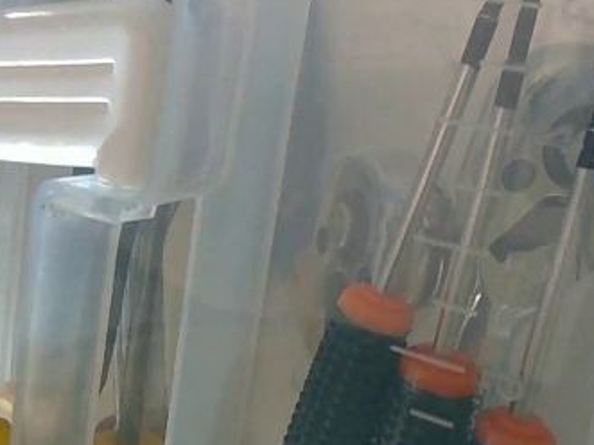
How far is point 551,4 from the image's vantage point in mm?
163

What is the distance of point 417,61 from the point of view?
0.590 ft

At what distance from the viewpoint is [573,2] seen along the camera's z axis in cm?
16.1

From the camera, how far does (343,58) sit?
18.9 centimetres
